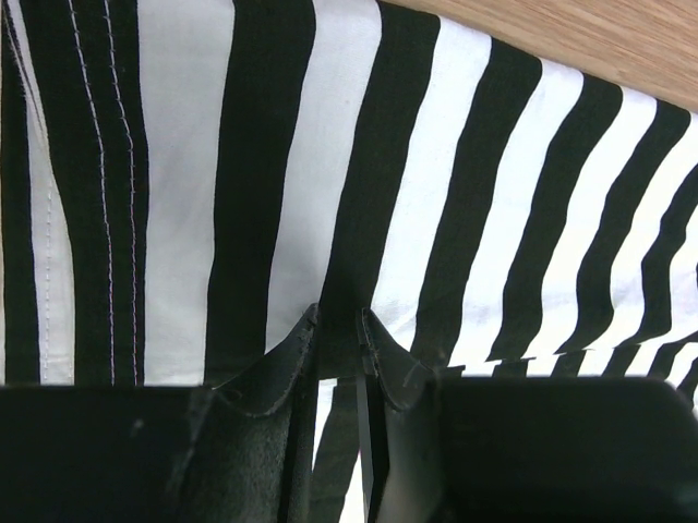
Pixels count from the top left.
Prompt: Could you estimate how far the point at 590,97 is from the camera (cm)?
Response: ~15.2 cm.

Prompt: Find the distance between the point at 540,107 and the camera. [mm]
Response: ~146 mm.

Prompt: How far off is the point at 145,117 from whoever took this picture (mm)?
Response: ~107 mm.

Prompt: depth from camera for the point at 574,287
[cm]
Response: ~18.9 cm.

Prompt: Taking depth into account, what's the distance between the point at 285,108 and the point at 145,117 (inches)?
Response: ~1.4 in.

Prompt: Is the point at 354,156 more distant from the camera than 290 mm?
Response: No.

